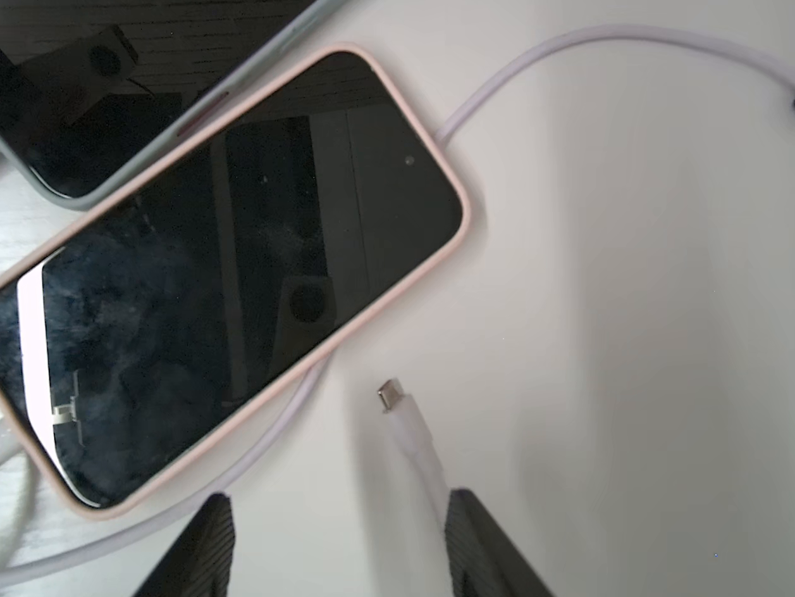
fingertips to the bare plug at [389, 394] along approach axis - 6 cm
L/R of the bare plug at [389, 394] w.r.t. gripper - right
